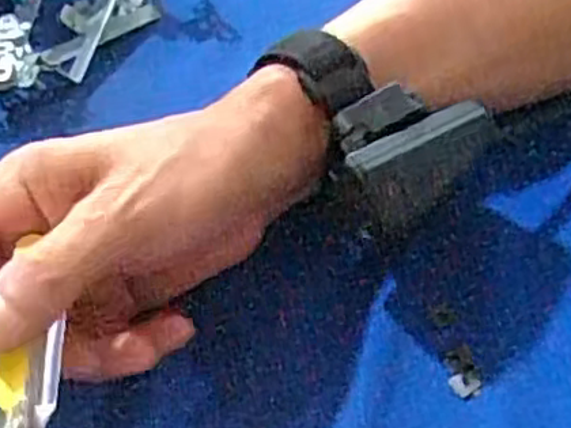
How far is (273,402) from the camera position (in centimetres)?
33.4

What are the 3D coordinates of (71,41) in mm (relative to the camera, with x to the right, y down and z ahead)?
(-111, -88, 429)

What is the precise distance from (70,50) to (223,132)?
0.514 ft

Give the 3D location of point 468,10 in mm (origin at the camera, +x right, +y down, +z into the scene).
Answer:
(74, -84, 361)

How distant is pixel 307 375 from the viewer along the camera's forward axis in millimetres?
340

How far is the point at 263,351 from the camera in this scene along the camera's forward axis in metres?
0.335

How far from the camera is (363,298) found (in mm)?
350

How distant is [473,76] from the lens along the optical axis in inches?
14.78

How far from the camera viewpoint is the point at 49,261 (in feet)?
0.850

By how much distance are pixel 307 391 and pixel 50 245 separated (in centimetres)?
12.7

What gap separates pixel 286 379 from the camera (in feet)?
1.106

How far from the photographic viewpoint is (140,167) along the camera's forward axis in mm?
285

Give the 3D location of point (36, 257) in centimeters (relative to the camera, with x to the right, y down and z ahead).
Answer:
(-7.8, 1.4, 26.0)

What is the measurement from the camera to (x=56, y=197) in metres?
0.282
